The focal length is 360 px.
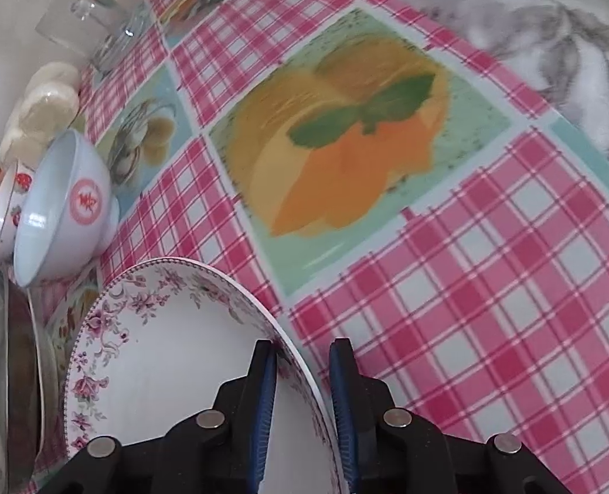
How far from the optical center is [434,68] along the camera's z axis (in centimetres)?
13.7

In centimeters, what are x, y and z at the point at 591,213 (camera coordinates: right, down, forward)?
(9.7, -1.2, 9.3)

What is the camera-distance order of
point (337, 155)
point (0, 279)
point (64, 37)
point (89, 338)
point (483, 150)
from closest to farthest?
point (483, 150)
point (337, 155)
point (89, 338)
point (0, 279)
point (64, 37)

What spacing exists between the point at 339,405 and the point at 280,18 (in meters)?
0.224

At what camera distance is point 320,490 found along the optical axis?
0.103m

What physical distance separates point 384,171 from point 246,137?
8.1 centimetres

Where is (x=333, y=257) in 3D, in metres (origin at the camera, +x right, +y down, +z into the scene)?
(0.011, 0.004, 0.139)

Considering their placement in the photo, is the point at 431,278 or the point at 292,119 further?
the point at 292,119

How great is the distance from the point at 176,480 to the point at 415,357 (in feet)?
0.279

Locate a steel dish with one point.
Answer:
[0,387]

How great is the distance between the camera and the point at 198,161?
197 millimetres

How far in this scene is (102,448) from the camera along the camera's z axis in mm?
61

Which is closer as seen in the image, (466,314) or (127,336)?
(466,314)

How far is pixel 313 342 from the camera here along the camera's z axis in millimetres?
134

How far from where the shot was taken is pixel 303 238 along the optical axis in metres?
0.148

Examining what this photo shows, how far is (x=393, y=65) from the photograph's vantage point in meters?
0.148

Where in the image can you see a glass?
[81, 12]

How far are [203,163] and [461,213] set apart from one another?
0.140 metres

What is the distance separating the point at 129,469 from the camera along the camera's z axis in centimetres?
6.2
